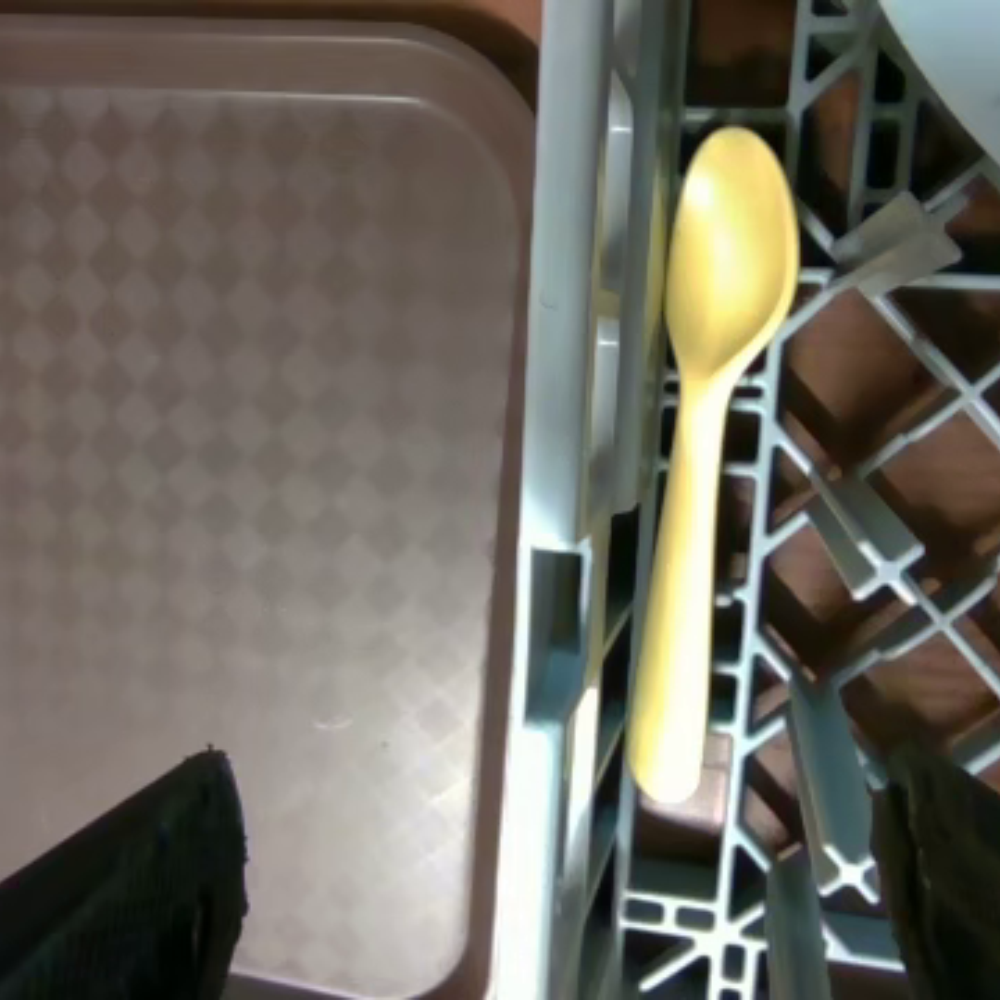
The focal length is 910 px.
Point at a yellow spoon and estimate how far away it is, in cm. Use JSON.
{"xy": [734, 240], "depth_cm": 19.7}
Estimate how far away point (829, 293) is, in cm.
20.6
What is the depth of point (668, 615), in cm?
21.8
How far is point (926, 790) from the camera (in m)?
0.081
